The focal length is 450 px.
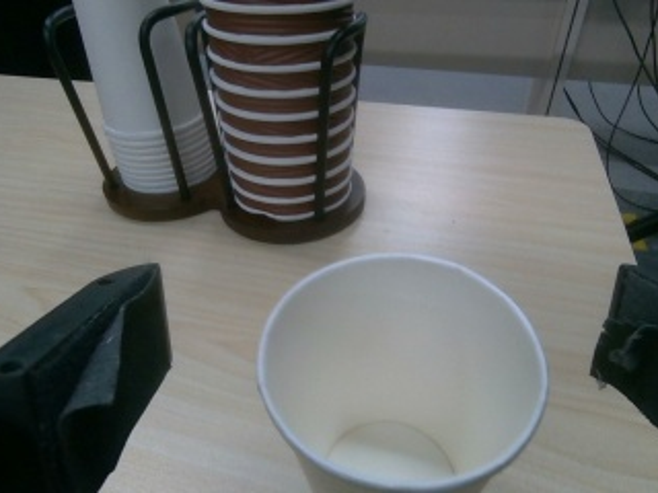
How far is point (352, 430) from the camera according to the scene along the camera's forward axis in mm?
193

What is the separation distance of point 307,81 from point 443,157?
0.604ft

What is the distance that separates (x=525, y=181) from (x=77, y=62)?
1.284 metres

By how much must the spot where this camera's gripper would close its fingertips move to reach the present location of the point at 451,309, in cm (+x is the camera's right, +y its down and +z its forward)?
(2.9, 1.2, 3.5)

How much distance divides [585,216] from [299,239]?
19.9 centimetres

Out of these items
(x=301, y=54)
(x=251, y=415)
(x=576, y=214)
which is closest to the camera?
(x=251, y=415)

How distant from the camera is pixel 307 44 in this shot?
229 mm

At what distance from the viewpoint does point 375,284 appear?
0.149 meters

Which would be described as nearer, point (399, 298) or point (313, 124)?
point (399, 298)

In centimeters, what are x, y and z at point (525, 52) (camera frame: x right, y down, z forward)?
(62.3, -61.6, 139.5)

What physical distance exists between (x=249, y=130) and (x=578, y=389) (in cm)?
21.7

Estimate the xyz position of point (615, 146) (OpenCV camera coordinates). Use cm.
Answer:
(102.6, -35.7, 156.3)

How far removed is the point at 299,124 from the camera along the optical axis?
0.253 meters

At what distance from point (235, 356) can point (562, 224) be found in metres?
0.231

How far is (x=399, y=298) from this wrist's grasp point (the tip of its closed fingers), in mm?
43

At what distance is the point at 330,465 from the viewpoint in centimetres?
9.9

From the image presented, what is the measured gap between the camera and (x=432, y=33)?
4.805 feet

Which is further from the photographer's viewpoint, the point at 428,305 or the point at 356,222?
the point at 356,222

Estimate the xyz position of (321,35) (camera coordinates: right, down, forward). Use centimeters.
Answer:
(-0.4, -10.8, 22.8)

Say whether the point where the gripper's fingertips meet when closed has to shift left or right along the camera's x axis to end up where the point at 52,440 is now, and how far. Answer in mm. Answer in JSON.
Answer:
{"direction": "left", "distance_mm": 48}

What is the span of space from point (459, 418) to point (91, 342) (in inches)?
5.47

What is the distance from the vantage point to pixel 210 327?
24.5 cm

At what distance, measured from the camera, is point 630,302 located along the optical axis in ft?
0.263

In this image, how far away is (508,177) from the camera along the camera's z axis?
0.354 meters

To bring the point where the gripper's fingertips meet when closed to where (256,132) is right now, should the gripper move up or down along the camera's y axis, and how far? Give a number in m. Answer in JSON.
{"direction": "up", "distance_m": 0.074}

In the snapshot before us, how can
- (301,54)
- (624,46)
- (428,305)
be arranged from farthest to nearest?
(624,46)
(301,54)
(428,305)

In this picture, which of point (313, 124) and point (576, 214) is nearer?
point (313, 124)
